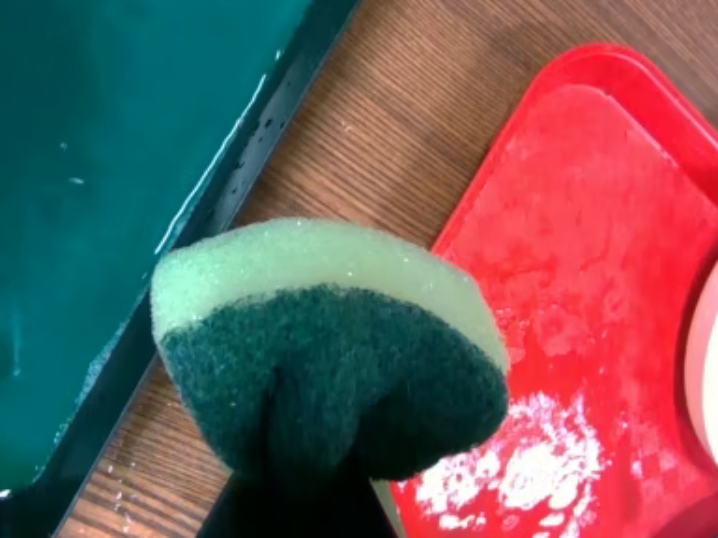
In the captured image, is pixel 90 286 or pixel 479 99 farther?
pixel 479 99

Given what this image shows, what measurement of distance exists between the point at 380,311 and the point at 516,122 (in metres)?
0.201

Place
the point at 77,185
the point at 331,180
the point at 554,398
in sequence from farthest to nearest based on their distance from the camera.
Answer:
the point at 554,398, the point at 331,180, the point at 77,185

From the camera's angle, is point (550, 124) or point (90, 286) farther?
point (550, 124)

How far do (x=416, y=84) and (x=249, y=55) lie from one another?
2.71 inches

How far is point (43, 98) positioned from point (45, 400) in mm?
101

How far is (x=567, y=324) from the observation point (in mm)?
284

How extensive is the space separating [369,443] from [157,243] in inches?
5.69

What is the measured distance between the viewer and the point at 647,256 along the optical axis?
299mm

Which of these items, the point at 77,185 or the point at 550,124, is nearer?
the point at 77,185

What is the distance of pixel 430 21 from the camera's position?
0.244 metres

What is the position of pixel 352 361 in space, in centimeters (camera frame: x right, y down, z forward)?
(-0.1, 1.2, 7.8)

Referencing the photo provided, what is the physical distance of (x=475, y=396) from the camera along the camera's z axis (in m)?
0.085

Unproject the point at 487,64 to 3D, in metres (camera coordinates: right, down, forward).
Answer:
(0.052, -0.085, 0.257)

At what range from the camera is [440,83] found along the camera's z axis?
24.9 centimetres

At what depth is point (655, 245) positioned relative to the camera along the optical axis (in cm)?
30.1

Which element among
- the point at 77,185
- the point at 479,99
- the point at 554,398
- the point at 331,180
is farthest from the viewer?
the point at 554,398

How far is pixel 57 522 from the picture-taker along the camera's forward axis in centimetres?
16.5

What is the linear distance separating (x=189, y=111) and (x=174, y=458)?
0.416ft

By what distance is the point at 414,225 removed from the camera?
250mm

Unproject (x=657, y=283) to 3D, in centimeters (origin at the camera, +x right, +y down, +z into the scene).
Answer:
(14.2, 0.7, 30.4)

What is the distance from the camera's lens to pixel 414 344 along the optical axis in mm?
80
